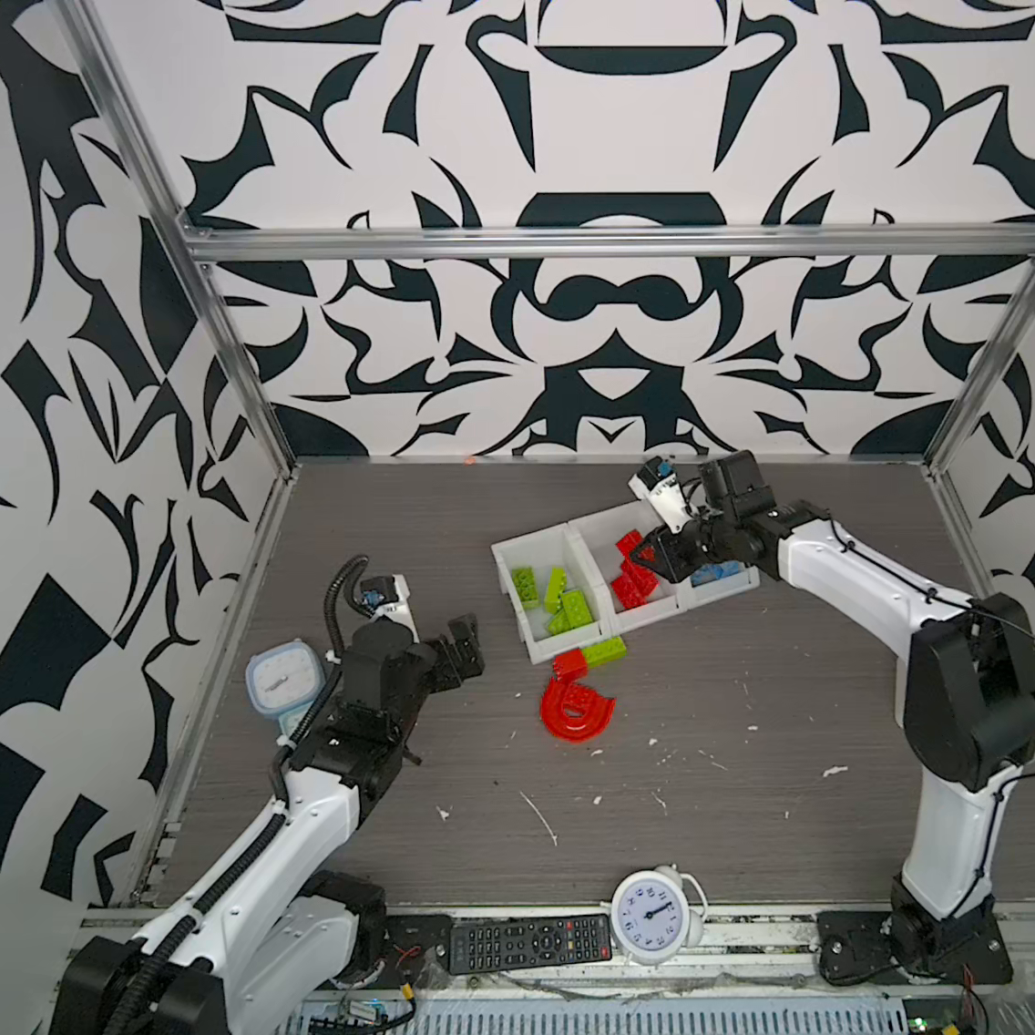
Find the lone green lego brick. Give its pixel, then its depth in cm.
(524, 577), 104.4 cm
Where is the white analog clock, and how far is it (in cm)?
(657, 913), 75.6 cm
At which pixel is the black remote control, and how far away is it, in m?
(475, 945), 0.742 m
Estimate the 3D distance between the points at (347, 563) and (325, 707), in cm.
14.5
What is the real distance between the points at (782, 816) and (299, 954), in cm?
56.0
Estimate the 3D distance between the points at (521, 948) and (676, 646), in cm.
43.5
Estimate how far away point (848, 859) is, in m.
0.826
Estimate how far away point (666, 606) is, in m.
1.006
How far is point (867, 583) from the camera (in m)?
0.596
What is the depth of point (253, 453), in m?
1.227
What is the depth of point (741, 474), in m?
0.754
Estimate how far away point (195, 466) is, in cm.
101.0
